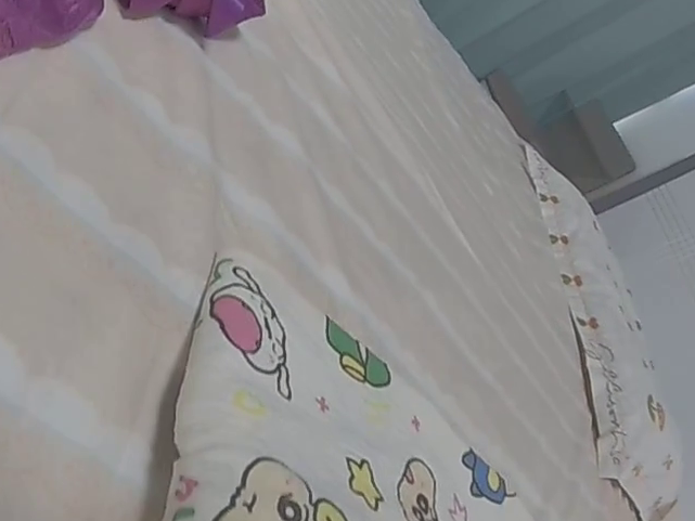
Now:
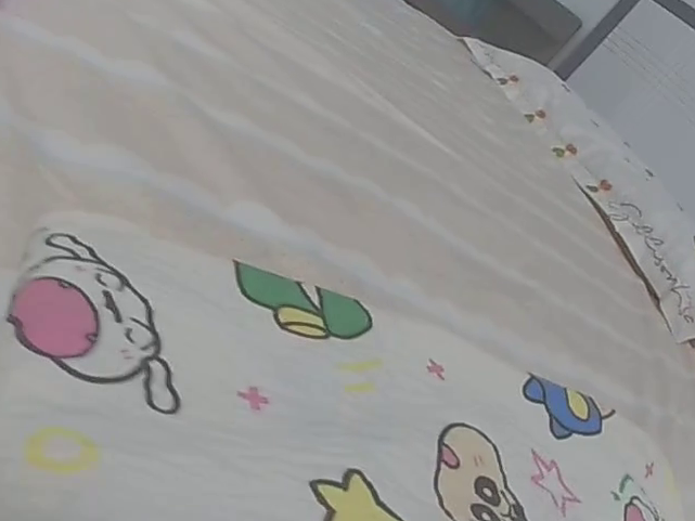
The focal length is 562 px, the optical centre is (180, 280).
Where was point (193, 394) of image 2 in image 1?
[296, 392]
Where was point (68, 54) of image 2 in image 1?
[246, 110]
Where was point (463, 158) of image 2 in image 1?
[483, 265]
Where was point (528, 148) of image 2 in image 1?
[540, 267]
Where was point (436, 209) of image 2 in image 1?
[448, 305]
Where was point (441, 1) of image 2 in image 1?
[519, 97]
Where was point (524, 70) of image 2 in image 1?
[565, 195]
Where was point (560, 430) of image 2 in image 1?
[475, 490]
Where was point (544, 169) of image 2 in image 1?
[546, 290]
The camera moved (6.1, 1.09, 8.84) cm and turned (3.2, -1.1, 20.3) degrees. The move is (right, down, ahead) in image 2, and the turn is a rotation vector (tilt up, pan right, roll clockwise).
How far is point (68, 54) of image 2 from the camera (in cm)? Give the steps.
Same point in image 1: (246, 110)
Lens distortion: too large to triangulate
Depth by eye ≈ 24.0 cm
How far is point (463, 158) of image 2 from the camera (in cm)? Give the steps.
Same point in image 1: (483, 265)
Lens distortion: too large to triangulate
Depth by eye ≈ 47.1 cm
